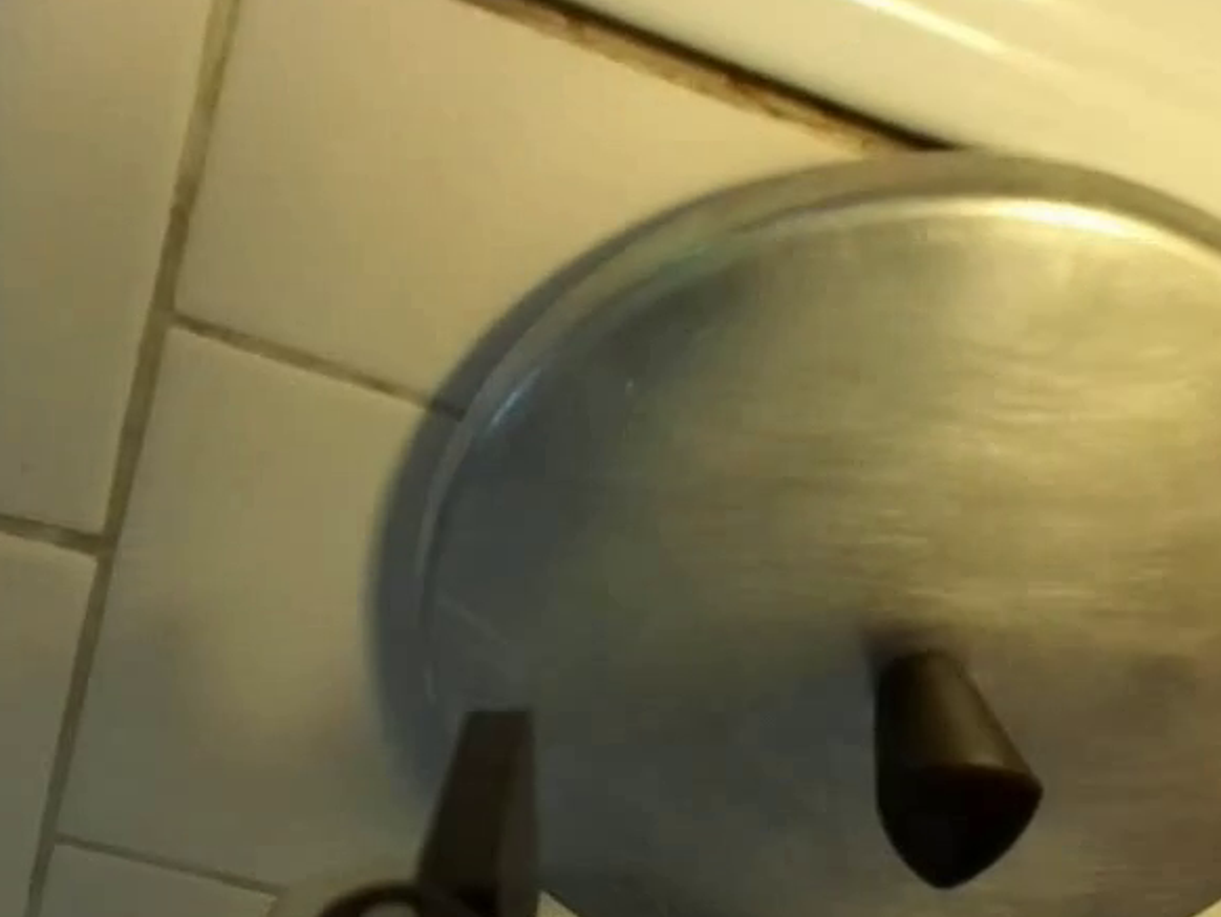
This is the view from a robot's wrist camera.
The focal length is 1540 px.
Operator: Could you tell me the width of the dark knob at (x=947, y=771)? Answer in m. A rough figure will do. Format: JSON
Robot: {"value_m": 0.02}
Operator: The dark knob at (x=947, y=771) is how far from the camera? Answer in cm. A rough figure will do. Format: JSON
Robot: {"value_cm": 20}
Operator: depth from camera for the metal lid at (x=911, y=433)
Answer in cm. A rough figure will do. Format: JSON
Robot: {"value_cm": 21}
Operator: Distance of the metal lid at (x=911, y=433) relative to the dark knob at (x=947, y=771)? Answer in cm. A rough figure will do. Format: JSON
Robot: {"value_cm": 5}
